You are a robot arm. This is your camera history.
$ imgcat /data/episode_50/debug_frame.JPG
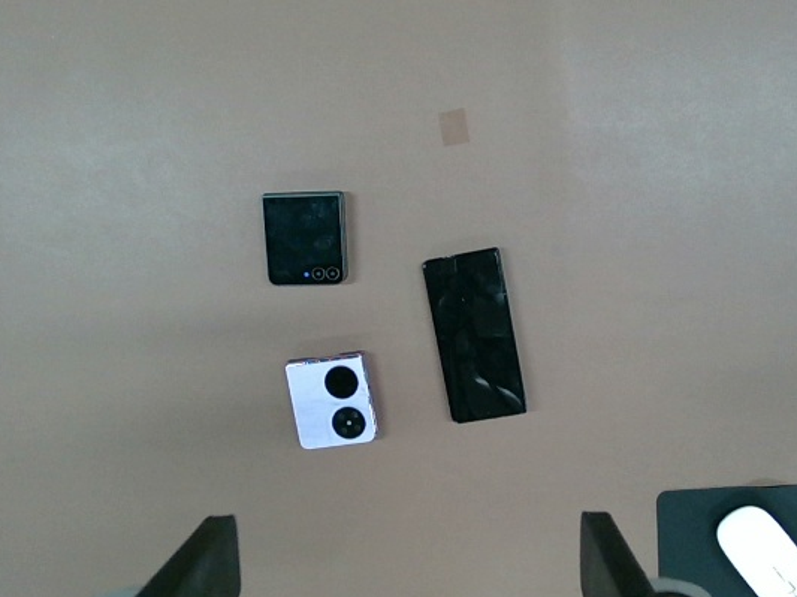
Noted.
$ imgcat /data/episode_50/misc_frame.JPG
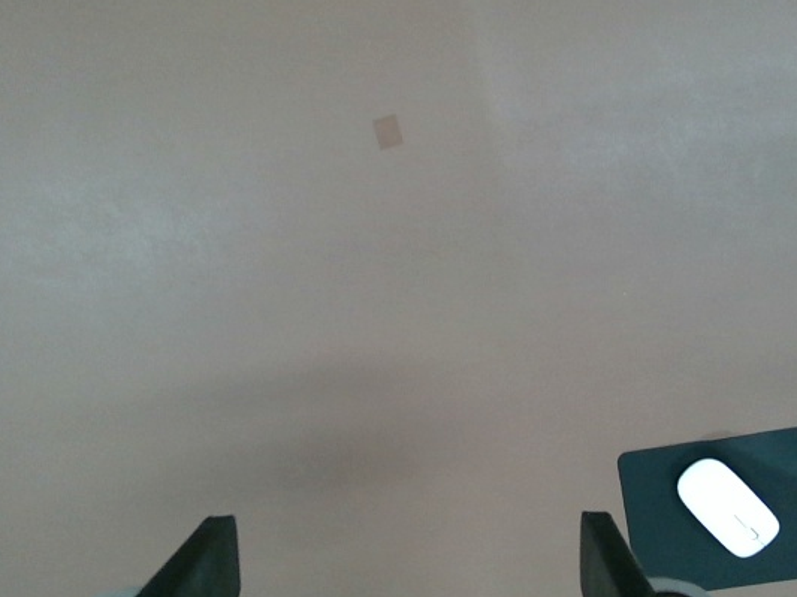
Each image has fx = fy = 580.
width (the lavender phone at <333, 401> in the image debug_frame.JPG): 76 mm
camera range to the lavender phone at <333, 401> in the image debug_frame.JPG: 546 mm
